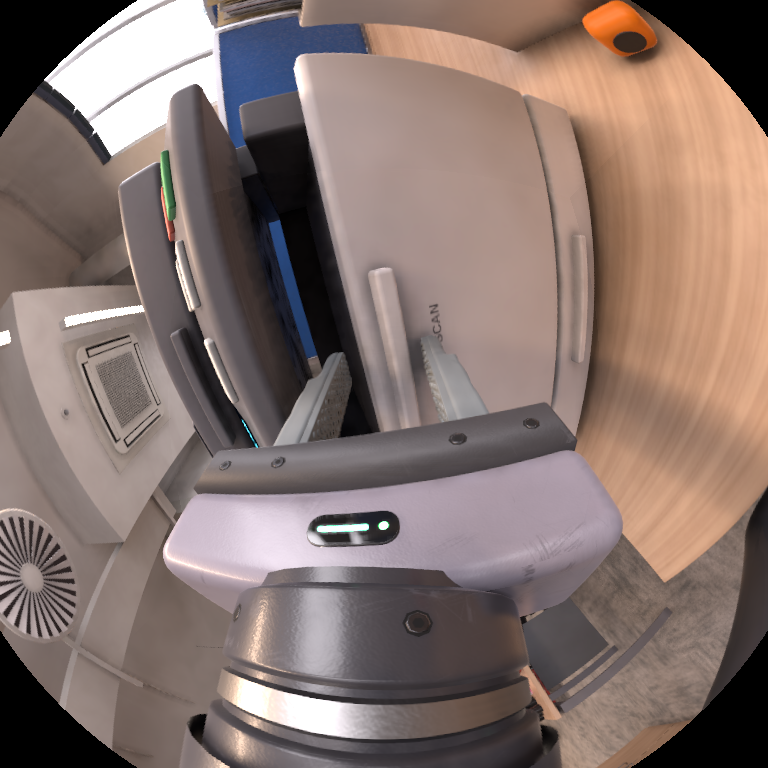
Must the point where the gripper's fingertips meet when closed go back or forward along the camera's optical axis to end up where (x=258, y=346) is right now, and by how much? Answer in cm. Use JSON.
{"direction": "back", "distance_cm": 5.7}

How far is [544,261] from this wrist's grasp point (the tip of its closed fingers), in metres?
0.171

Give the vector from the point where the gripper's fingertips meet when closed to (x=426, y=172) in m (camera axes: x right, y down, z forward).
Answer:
(0.026, -0.117, -0.049)

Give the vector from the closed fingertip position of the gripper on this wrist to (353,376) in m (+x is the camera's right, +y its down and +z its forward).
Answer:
(-0.050, 0.004, 0.258)

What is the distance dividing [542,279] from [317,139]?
0.209 metres

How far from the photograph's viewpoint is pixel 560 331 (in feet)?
0.799

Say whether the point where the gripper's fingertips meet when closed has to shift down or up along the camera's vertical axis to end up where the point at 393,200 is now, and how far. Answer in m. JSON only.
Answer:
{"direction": "up", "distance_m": 0.092}

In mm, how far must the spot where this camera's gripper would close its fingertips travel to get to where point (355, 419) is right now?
296

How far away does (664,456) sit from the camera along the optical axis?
0.191 meters

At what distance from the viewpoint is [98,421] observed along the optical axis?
3.645 ft

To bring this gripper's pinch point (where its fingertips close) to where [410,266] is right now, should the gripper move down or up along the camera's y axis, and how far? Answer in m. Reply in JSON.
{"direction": "up", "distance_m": 0.056}

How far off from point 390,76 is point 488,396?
0.261 meters

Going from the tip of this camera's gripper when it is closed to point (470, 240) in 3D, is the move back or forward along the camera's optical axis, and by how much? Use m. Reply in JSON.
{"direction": "back", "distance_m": 0.020}

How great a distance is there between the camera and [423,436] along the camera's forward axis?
0.072 meters

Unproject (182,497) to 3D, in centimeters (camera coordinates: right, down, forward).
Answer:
(-207.3, 116.8, 213.0)

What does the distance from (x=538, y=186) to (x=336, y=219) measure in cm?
18.5

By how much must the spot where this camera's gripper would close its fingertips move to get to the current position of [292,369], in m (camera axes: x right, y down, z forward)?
(-0.077, 0.004, 0.036)

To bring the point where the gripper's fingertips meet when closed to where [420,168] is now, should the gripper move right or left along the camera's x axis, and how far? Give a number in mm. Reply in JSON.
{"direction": "right", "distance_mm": 22}

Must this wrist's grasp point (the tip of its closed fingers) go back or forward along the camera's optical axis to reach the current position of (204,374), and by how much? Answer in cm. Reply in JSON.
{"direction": "forward", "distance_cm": 2.7}

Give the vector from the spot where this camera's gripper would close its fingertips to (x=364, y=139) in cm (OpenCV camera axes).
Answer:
(-1.2, -12.6, -7.0)
